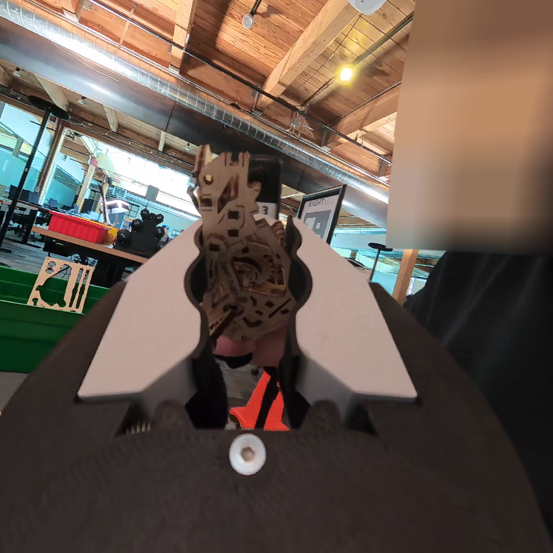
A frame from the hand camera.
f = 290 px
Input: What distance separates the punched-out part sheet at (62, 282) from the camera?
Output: 56.3 centimetres
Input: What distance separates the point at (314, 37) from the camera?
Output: 260.7 centimetres
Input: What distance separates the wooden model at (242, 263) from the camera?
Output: 11.9 centimetres
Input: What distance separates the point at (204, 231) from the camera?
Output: 11.7 centimetres
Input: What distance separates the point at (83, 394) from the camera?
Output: 6.1 centimetres
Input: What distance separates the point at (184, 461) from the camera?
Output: 5.0 centimetres
